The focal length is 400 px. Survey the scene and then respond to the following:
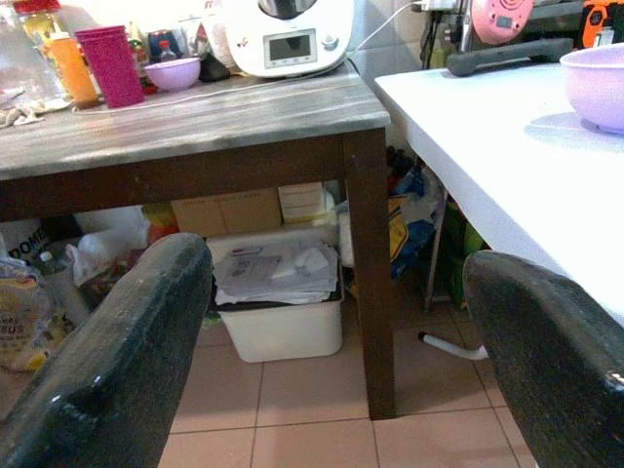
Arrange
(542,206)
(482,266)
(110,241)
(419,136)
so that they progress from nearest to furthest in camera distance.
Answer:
(482,266), (542,206), (419,136), (110,241)

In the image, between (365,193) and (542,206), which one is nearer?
(542,206)

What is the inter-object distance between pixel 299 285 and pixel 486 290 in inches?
33.61

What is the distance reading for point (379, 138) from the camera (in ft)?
1.77

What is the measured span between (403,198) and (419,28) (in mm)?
495

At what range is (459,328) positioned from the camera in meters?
1.08

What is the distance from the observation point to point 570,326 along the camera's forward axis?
0.215 feet

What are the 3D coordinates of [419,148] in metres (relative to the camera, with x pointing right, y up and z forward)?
(0.123, 0.100, 0.474)

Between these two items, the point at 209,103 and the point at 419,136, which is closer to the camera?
the point at 419,136

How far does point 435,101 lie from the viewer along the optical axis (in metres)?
0.56

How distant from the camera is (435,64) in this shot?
37.98 inches

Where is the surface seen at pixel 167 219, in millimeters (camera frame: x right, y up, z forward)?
(-427, 35, 1126)

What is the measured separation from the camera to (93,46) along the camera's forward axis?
2.635 feet

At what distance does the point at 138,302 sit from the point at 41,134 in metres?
0.82

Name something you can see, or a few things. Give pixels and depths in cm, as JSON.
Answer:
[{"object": "white bin", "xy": [278, 303], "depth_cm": 92.6}, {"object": "dark wooden table", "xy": [196, 136], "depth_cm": 54.3}]

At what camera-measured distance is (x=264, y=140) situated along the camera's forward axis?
53.1cm

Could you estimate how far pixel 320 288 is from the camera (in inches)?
36.28

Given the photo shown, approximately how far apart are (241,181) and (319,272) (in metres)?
0.43
